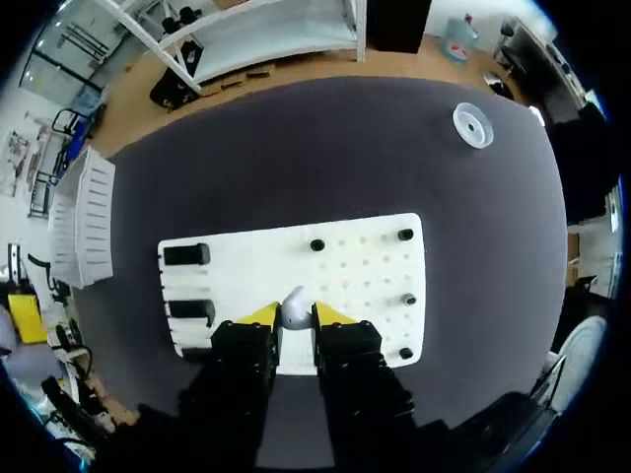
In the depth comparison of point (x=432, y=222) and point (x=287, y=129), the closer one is point (x=432, y=222).
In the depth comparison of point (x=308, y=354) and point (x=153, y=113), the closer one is point (x=308, y=354).
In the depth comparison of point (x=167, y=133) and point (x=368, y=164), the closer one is point (x=368, y=164).
